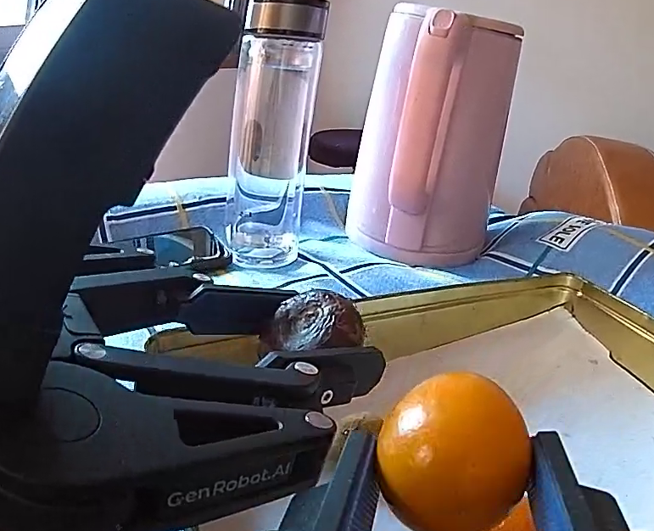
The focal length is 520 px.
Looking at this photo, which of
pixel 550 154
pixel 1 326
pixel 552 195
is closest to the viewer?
pixel 1 326

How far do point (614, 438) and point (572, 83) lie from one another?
2.35 meters

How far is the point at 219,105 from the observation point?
192.8 cm

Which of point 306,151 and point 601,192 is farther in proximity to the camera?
point 601,192

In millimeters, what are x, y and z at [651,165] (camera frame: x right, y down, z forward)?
(880, -300, 1229)

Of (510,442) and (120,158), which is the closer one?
(120,158)

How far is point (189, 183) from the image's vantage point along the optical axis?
527 mm

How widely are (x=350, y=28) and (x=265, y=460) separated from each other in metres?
2.62

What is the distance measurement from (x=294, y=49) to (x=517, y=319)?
257 millimetres

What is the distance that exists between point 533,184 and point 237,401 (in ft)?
6.83

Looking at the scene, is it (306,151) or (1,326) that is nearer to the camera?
(1,326)

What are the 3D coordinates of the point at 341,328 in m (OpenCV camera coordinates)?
(0.005, 0.022, 0.186)

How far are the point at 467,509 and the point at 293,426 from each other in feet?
0.14

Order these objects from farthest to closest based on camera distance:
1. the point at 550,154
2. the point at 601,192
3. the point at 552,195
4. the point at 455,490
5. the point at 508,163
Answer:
the point at 508,163
the point at 550,154
the point at 552,195
the point at 601,192
the point at 455,490

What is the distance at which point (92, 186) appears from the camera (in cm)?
7.8

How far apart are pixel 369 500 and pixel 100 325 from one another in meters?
0.10

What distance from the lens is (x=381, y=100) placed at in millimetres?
445

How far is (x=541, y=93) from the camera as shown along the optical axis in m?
2.22

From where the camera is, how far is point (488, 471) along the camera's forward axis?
0.10 meters

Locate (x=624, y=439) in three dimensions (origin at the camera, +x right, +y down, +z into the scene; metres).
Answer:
(0.158, 0.094, 0.237)

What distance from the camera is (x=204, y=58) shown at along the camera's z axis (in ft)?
0.27

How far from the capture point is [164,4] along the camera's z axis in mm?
72

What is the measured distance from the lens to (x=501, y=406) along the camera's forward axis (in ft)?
0.34
